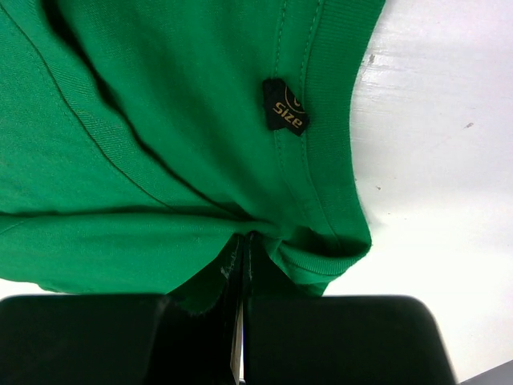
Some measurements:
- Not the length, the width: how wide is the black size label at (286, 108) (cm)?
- My estimate is 1.2 centimeters.
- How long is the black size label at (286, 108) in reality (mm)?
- I'd put the black size label at (286, 108) at 18 millimeters.
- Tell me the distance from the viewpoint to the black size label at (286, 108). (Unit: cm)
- Maybe 10.7 centimeters.
